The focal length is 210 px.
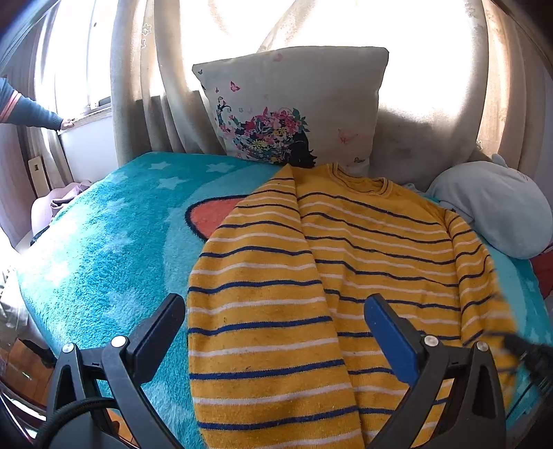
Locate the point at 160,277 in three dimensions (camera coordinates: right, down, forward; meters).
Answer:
(-0.127, 0.050, 0.209)

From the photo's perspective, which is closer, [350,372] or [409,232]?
[350,372]

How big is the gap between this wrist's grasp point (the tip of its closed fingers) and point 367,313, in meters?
0.06

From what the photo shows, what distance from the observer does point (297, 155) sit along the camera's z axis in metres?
0.40

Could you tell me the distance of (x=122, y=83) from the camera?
363 mm

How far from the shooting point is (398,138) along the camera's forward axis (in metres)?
0.40

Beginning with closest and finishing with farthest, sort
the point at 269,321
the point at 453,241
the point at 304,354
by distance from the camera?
the point at 304,354 → the point at 269,321 → the point at 453,241

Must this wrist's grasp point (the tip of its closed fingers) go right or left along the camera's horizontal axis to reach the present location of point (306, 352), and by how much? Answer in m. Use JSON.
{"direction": "right", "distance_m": 0.025}

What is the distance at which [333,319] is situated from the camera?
0.18 meters

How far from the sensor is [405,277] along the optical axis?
221 millimetres

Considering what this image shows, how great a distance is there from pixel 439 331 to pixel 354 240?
0.534 feet

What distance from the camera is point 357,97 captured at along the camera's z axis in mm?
289

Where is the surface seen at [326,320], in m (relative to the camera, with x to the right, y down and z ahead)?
(0.044, 0.074, 0.164)

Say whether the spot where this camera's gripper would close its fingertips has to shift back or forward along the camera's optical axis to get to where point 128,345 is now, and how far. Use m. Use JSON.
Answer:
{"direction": "back", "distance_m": 0.071}

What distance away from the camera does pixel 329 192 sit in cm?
31.2

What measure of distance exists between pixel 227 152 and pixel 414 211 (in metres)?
0.43

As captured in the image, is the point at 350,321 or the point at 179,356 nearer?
the point at 179,356

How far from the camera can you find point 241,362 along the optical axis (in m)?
0.13

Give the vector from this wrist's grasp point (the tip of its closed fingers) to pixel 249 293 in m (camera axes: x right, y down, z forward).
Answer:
(-0.021, 0.018, 0.050)

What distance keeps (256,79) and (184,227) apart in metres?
0.28

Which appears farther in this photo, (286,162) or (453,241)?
(286,162)

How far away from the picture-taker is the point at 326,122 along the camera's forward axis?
0.33 metres

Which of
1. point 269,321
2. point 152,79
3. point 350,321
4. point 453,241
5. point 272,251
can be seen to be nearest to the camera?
point 269,321

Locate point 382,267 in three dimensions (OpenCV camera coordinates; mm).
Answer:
(133, 43, 234)

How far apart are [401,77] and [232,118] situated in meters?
0.38

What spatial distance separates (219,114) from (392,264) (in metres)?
0.41

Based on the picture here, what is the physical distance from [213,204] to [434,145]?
1.700ft
